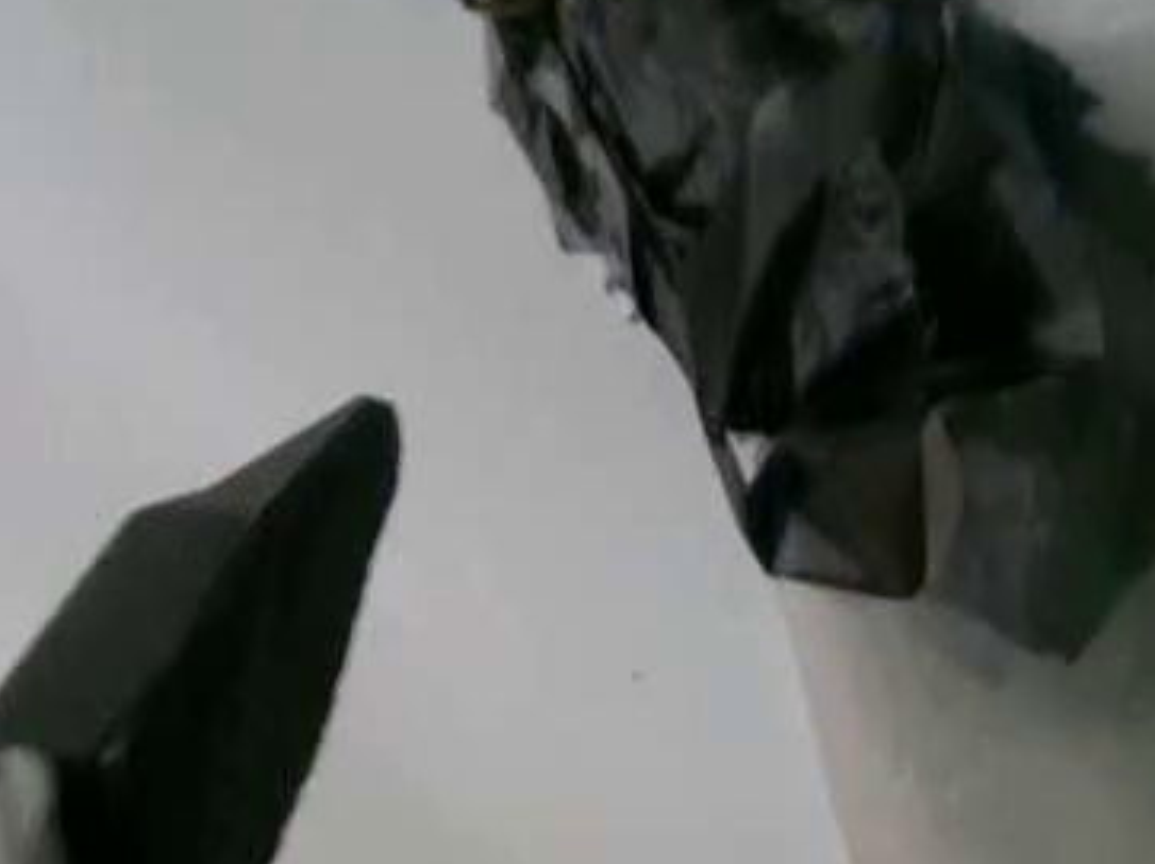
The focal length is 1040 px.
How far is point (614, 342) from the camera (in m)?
0.193
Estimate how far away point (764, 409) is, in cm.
13.1
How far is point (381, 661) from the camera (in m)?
0.291
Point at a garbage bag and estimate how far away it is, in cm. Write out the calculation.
Pixel: (840, 186)
Edge pixels: (659, 332), (1074, 75)
Span in the image = √((1074 - 659)² + (332 - 75)²) = 488 px
Real span ≈ 6.0 cm
Depth = focal length · real span / span in the image = 1040 · 6.0 / 488 = 12.8 cm
